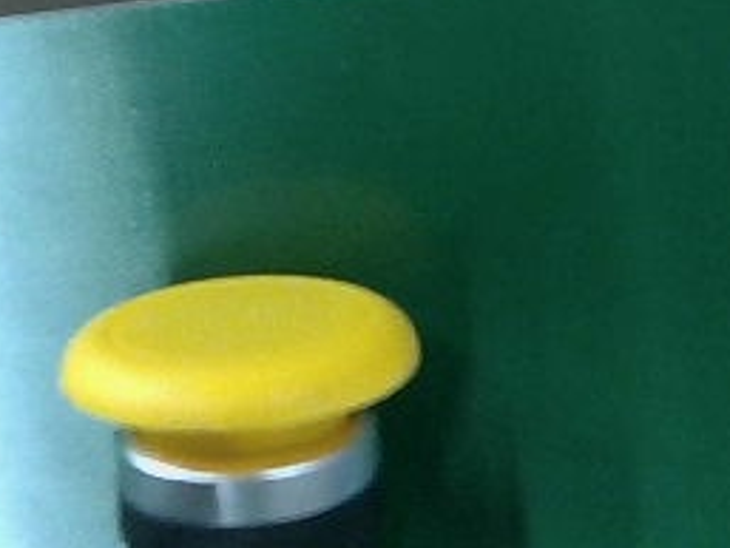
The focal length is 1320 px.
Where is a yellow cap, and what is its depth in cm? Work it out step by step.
Location: (231, 373)
Edge pixels: (63, 373), (410, 373)
Size in the image = 410 − 63 = 347 px
Real size ≈ 4.0 cm
Distance = focal length × real size ÷ size in the image = 1320 × 4.0 ÷ 347 = 15.2 cm
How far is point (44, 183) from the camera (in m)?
0.169
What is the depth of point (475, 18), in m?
0.157
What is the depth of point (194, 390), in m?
0.144
